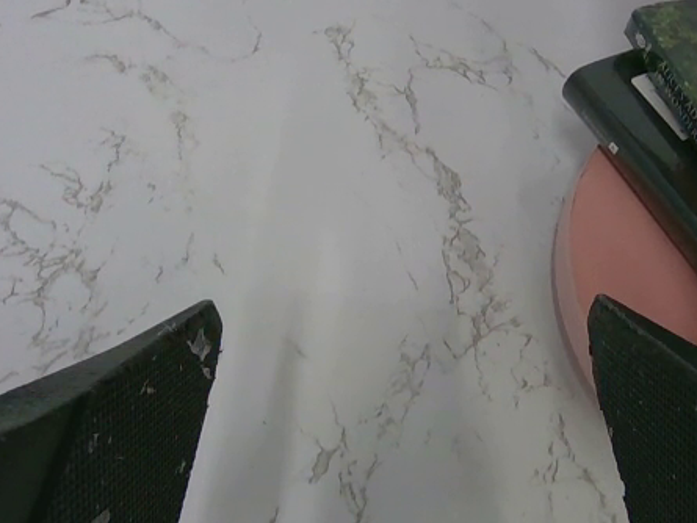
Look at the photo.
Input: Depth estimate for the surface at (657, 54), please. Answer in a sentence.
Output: Relative to the camera, the surface at (657, 54) sits at a depth of 8.3 inches.
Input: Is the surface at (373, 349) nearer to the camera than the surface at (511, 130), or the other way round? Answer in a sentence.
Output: Comparing the surface at (511, 130) with the surface at (373, 349), the nearer to the camera is the surface at (373, 349).
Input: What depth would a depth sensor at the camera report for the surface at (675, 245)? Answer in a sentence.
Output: The distance between the lens and the surface at (675, 245) is 8.1 inches.
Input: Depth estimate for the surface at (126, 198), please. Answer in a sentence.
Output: The photo places the surface at (126, 198) at a depth of 10.0 inches.
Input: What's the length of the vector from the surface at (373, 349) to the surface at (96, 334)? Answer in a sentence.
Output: From the surface at (373, 349) to the surface at (96, 334) it is 3.9 inches.
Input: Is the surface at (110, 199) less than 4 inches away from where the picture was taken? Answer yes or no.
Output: no
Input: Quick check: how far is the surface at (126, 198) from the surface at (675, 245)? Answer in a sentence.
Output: From the surface at (126, 198) to the surface at (675, 245) it is 8.3 inches.
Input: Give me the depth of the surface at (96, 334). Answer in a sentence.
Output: The surface at (96, 334) is at a depth of 9.0 inches.
